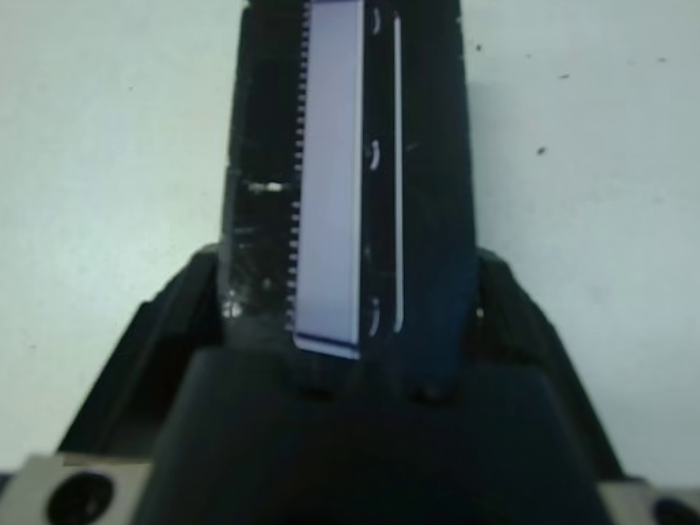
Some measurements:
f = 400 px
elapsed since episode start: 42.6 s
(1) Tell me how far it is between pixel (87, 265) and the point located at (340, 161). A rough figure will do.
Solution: It comes to 11 cm.
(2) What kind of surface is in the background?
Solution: A plain, whitish surface with a few small dark specks on it.
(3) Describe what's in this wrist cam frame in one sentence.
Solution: A black gripper is at a dark rectangular object with a long pale strip down its face, over a whitish surface with a few dark specks.
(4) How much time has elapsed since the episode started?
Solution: 42.6 s
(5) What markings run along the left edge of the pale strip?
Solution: A row of short, evenly spaced light tick marks, with a small gap in the row.
